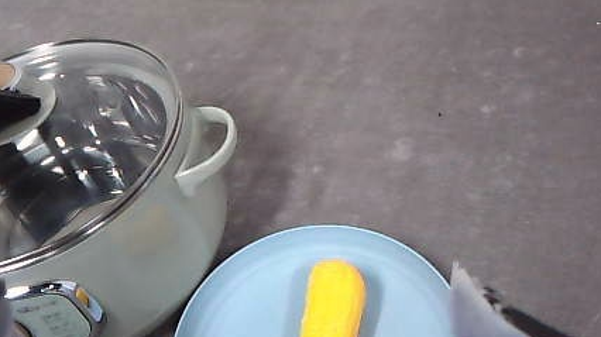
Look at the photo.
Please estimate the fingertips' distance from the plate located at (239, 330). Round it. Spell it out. thirty-four centimetres
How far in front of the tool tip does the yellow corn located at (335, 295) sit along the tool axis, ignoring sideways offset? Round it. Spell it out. twenty-five centimetres
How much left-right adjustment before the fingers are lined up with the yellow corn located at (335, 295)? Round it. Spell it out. seven centimetres right
